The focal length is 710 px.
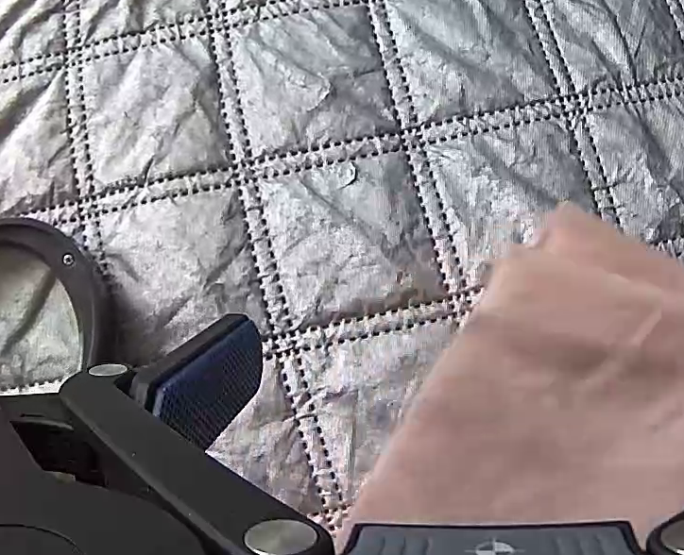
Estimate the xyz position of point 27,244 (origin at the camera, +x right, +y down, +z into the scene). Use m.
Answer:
(-0.096, -0.007, 0.200)

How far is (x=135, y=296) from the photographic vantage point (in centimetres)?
20.5

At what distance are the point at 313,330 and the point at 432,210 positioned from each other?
0.050m

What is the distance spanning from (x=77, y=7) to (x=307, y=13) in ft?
0.270

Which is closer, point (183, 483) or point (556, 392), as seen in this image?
point (183, 483)

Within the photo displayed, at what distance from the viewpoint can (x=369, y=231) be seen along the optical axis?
205mm

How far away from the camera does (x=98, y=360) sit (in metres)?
0.194

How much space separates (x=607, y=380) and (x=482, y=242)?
5.5cm

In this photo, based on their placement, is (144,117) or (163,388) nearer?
(163,388)

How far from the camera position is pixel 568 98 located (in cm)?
21.0

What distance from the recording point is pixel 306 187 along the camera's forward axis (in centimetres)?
20.8

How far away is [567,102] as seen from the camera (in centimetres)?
20.9

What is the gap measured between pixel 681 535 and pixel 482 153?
161 millimetres

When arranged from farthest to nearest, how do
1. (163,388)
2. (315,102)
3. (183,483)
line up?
1. (315,102)
2. (163,388)
3. (183,483)

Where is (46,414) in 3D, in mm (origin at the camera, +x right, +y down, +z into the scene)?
(-44, 21, 97)

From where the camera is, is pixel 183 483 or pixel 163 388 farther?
pixel 163 388

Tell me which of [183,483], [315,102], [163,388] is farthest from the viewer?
[315,102]

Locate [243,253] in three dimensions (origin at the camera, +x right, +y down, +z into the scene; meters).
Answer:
(-0.029, -0.007, 0.206)

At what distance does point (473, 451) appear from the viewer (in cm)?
18.6

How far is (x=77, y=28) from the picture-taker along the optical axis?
0.718 feet

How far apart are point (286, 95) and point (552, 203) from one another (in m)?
0.087

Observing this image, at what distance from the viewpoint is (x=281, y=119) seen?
211 millimetres
